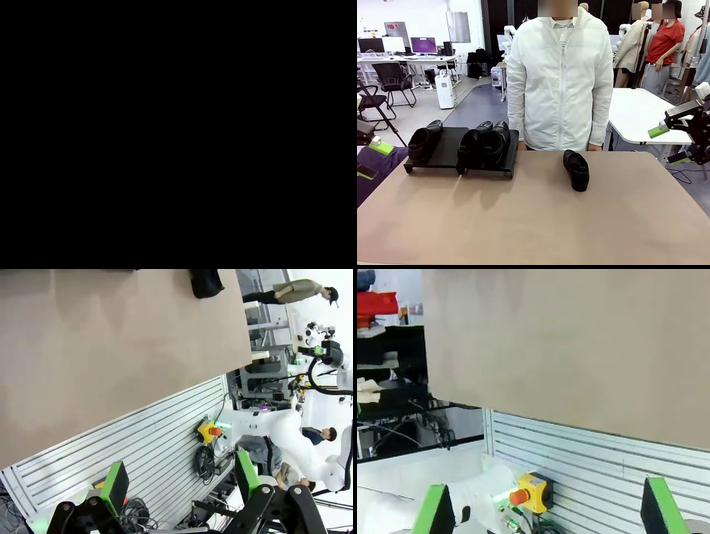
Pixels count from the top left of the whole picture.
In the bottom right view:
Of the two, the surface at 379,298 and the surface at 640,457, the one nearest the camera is the surface at 640,457.
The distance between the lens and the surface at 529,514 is 929 millimeters.
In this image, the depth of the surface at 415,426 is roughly 3681 millimeters.
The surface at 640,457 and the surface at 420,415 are 3077 millimeters apart.
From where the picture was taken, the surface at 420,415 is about 3446 millimeters away.
